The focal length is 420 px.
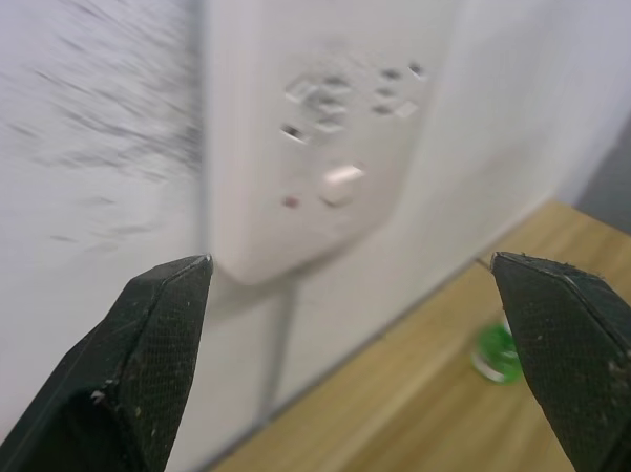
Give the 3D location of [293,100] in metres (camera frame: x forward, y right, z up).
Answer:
(0.115, -0.006, 0.038)

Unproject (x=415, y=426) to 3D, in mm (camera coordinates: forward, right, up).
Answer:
(304, 73, -140)

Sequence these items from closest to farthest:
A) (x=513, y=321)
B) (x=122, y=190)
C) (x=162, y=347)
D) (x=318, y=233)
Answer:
(x=162, y=347) < (x=513, y=321) < (x=122, y=190) < (x=318, y=233)

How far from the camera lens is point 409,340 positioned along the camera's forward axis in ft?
1.188

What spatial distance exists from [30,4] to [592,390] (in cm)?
12.7

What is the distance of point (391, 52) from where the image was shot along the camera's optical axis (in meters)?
0.128

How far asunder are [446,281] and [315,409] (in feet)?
0.634

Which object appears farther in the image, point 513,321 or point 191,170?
point 191,170

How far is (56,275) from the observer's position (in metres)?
0.116

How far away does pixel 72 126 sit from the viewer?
10.3cm

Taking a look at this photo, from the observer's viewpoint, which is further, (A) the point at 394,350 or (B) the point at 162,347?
(A) the point at 394,350

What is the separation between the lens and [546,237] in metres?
0.501

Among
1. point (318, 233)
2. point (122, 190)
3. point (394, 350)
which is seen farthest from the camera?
point (394, 350)

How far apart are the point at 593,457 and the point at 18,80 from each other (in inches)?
5.19

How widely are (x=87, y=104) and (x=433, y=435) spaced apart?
0.302 m

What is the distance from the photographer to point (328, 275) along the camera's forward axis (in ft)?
0.743

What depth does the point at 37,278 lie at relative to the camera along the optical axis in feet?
0.370

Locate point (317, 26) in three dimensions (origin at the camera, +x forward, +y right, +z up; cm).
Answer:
(10.6, 0.0, 5.4)

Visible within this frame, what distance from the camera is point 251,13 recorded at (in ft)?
0.324

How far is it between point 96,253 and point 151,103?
0.156 feet

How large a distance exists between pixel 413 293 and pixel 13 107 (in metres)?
0.328

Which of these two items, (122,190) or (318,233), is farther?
(318,233)

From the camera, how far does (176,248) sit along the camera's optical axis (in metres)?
0.142
